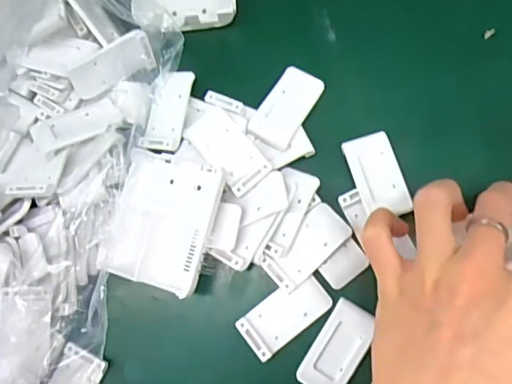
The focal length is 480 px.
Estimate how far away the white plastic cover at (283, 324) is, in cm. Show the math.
Endpoints: (248, 344), (321, 286)
Actual span ≈ 5.7 cm
Apparent span = √((321 - 248)² + (344 - 286)²) = 93 px
Depth = focal length × actual span / apparent span = 480 × 5.7 / 93 = 29.4 cm
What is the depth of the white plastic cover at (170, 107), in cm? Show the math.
Endpoints: (176, 71), (157, 150)
Actual span ≈ 5.3 cm
Apparent span = √((176 - 157)² + (150 - 71)²) = 81 px
Depth = focal length × actual span / apparent span = 480 × 5.3 / 81 = 31.4 cm
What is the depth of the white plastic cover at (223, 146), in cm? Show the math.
Endpoints: (199, 117), (256, 184)
Actual span ≈ 5.5 cm
Apparent span = √((256 - 199)² + (184 - 117)²) = 88 px
Depth = focal length × actual span / apparent span = 480 × 5.5 / 88 = 30.0 cm
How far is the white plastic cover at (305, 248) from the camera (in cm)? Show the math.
Endpoints: (272, 279), (339, 215)
Actual span ≈ 5.6 cm
Apparent span = √((339 - 272)² + (279 - 215)²) = 93 px
Depth = focal length × actual span / apparent span = 480 × 5.6 / 93 = 28.9 cm
